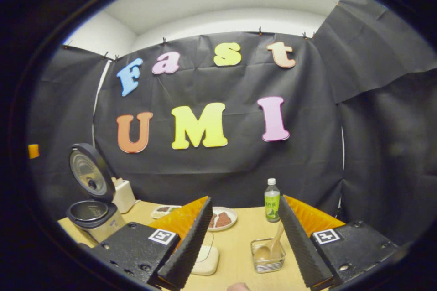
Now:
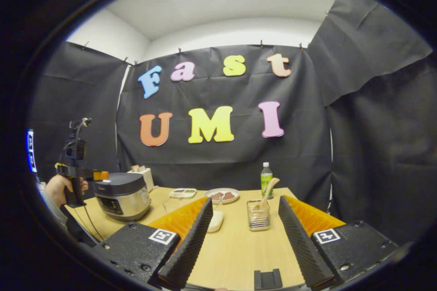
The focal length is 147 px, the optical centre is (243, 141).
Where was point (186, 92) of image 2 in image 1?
[169, 87]
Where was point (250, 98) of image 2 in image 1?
[247, 93]
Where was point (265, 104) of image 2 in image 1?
[265, 100]
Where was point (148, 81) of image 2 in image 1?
[127, 77]
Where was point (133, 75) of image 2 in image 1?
[113, 70]
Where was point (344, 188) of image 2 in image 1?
[356, 198]
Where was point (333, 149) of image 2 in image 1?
[345, 154]
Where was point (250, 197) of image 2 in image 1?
[250, 221]
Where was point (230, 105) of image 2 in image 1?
[222, 102]
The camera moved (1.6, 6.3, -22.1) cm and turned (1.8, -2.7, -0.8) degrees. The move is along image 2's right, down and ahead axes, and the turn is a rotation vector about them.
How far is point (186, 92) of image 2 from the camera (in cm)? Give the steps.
Same point in image 1: (169, 87)
Lens distortion: too large to triangulate
Estimated depth ≈ 112.6 cm
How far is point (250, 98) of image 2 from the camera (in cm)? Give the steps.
Same point in image 1: (247, 93)
Lens distortion: too large to triangulate
Estimated depth ≈ 115.4 cm
